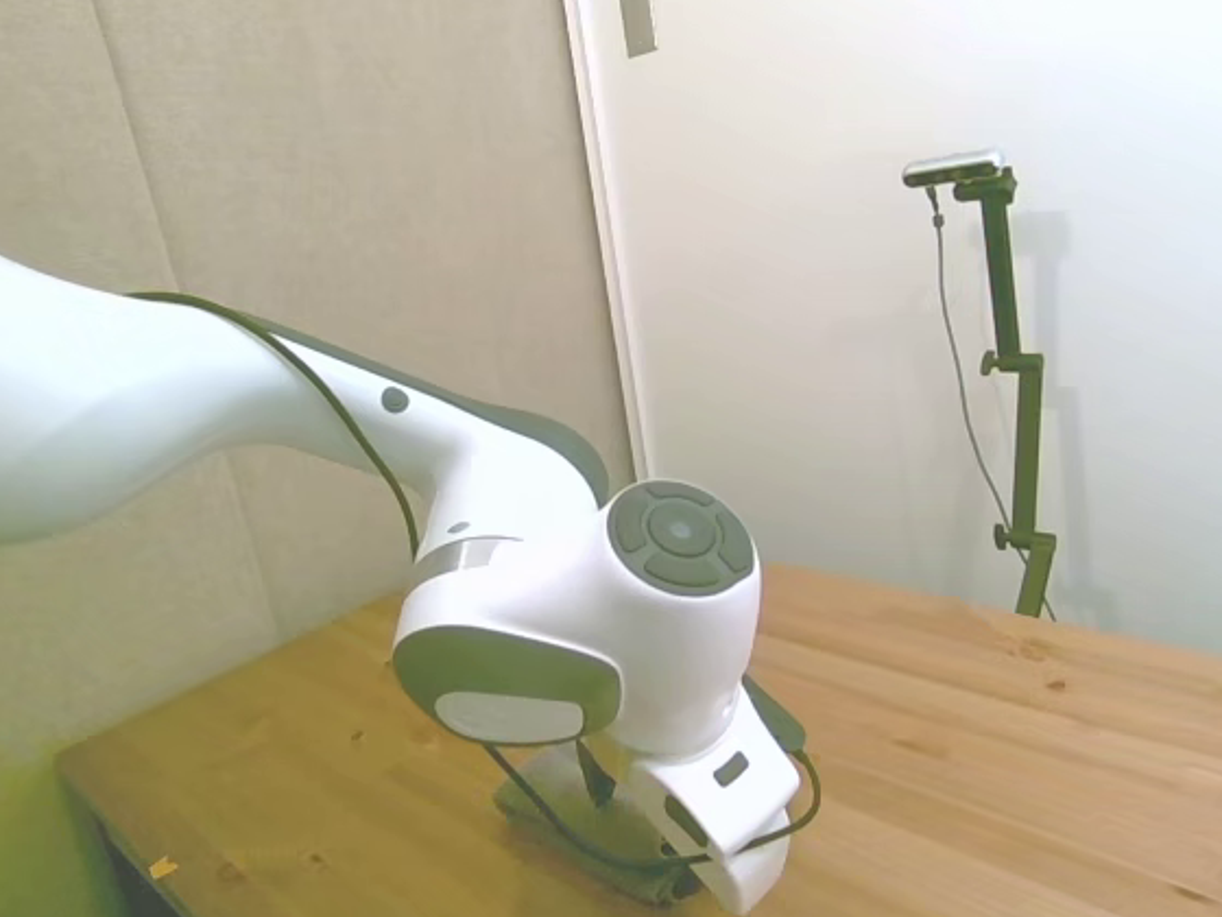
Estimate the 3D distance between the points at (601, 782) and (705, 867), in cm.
13.2
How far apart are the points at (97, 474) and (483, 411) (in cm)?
18.8
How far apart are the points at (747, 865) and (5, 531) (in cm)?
37.6
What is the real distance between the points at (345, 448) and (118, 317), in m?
0.130
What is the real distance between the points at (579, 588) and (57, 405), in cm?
21.0
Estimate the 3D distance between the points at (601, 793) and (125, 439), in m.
0.422
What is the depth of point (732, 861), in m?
0.456
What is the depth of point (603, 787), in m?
0.618
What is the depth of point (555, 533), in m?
0.402
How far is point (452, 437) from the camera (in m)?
0.462
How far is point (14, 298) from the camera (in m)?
0.312
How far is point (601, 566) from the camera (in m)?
0.378
